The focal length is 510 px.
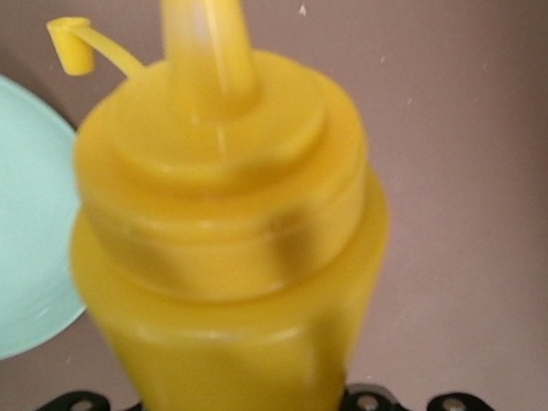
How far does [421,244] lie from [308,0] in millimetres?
209

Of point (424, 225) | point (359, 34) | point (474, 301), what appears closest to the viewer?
point (359, 34)

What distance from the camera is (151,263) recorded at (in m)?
0.072

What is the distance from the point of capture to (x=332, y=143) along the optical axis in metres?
0.228

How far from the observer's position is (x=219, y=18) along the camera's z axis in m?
0.073

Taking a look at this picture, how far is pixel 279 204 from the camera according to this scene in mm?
74

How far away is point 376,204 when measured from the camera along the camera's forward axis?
0.335 m

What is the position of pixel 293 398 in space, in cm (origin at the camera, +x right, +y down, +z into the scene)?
(0.3, 3.2, 8.5)

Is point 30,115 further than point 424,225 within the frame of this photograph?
No

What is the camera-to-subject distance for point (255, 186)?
0.074 m

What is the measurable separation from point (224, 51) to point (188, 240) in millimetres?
28

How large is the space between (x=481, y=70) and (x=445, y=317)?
217mm

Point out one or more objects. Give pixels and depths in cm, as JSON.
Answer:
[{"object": "yellow squeeze bottle", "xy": [221, 296], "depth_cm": 7.5}]

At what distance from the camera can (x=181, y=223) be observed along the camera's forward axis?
0.069 meters

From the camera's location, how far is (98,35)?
28.1cm

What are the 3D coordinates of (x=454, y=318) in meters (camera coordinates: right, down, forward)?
(0.161, 0.100, 0.444)

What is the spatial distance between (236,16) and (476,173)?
1.142ft

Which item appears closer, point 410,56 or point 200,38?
point 200,38
